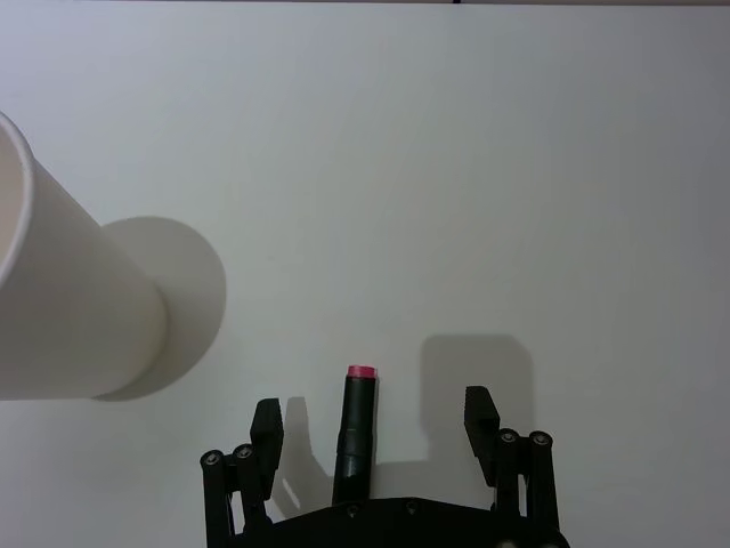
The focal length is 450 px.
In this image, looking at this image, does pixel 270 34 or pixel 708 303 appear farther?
pixel 270 34

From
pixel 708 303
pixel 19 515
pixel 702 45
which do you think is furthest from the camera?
pixel 702 45

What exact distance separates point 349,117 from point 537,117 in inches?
4.51

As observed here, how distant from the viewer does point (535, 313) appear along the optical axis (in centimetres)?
23.9

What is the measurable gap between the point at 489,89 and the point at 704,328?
0.18 meters

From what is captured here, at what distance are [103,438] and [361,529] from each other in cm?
16.3

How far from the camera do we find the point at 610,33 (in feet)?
0.95

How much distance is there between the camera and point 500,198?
257mm

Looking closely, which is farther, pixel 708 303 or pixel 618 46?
pixel 618 46

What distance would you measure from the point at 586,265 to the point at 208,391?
0.21 meters

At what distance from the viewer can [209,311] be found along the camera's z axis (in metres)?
0.24

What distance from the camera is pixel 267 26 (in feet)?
0.96

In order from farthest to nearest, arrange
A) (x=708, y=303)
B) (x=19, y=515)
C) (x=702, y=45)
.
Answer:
(x=702, y=45) → (x=708, y=303) → (x=19, y=515)

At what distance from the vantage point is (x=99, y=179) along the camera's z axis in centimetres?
26.2

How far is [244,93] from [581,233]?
0.22 metres

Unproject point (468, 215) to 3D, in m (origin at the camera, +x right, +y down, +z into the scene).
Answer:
(0.060, -0.033, 0.254)

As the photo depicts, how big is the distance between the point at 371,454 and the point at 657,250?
19.3 cm

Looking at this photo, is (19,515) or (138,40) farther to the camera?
(138,40)

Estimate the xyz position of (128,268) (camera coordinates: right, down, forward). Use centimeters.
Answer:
(-10.1, -0.2, 19.4)

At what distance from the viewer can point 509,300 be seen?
0.791ft

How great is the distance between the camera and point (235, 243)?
0.25 m

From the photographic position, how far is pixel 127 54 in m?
0.29

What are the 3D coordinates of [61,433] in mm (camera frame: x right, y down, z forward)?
(-148, 78, 219)
